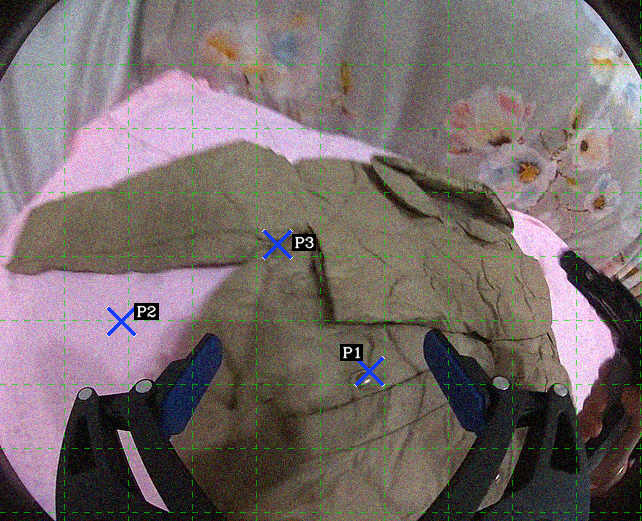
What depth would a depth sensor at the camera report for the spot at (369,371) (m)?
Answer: About 0.162 metres
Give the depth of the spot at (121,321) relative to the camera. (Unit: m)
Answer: About 0.141 metres
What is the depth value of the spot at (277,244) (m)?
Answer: About 0.226 metres
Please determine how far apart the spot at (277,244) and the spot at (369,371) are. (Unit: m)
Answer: About 0.136 metres
